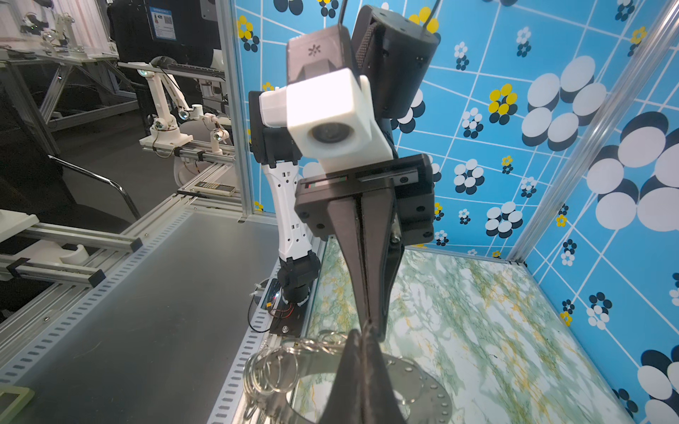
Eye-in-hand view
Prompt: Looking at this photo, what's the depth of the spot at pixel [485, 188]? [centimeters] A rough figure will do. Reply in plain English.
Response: The spot at pixel [485, 188] sits 78 centimeters from the camera.

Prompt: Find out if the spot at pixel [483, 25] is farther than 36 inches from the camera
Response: no

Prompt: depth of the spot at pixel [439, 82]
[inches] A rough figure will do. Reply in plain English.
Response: In this image, the depth of the spot at pixel [439, 82] is roughly 25 inches.

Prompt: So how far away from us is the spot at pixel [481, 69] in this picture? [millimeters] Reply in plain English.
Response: Looking through the camera, the spot at pixel [481, 69] is about 608 millimeters away.

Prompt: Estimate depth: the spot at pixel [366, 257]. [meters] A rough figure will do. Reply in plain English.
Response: The camera sees the spot at pixel [366, 257] at a depth of 0.14 meters.

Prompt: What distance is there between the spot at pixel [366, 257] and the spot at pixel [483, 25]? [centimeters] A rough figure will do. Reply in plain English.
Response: Between the spot at pixel [366, 257] and the spot at pixel [483, 25], the distance is 67 centimeters.

